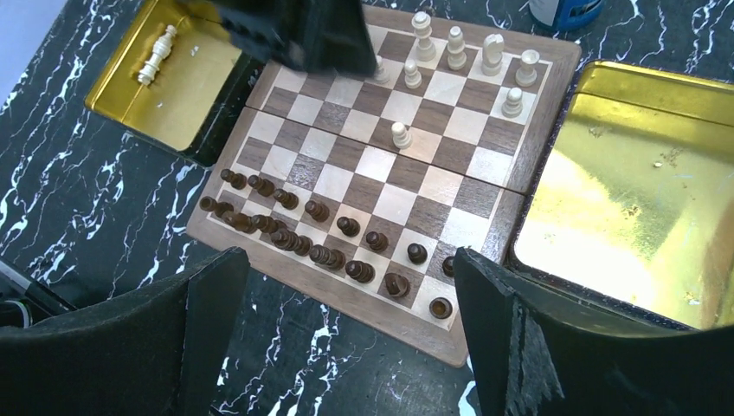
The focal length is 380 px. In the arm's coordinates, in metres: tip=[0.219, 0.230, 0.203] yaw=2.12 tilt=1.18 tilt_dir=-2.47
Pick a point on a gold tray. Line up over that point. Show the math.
Gold tray: pixel (161, 108)
Spot straight below the gripper: (414, 290)
Offset right in the picture ≈ -0.297 m
Offset up in the picture ≈ 0.223 m
Picture right, in the arm's axes = (cos(yaw), sin(yaw)) = (cos(2.12), sin(2.12)) = (-0.522, 0.853)
Picture up, in the arm's axes = (-sin(yaw), cos(yaw)) = (-0.853, -0.522)
Move = offset right × picture right + offset up × picture up = -0.297 × (-0.522, 0.853) + 0.223 × (-0.853, -0.522) = (-0.035, -0.370) m
Target = tip + move = (0.219, 0.230) + (-0.035, -0.370) = (0.184, -0.140) m
Distance to move = √((-0.035)² + (-0.370)²) = 0.372 m
Already lined up (within 0.02 m)? 0.372 ≥ 0.02, so no
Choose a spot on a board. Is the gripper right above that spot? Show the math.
Board: pixel (414, 195)
Spot straight below the gripper: (414, 290)
Offset right in the picture ≈ 0.004 m
Offset up in the picture ≈ 0.079 m
Picture right, in the arm's axes = (cos(yaw), sin(yaw)) = (cos(2.12), sin(2.12)) = (-0.522, 0.853)
Picture up, in the arm's axes = (-sin(yaw), cos(yaw)) = (-0.853, -0.522)
Move = offset right × picture right + offset up × picture up = 0.004 × (-0.522, 0.853) + 0.079 × (-0.853, -0.522) = (-0.069, -0.038) m
Target = tip + move = (0.219, 0.230) + (-0.069, -0.038) = (0.150, 0.192) m
Distance to move = √((-0.069)² + (-0.038)²) = 0.079 m
Lined up (within 0.02 m)? 0.079 ≥ 0.02, so no
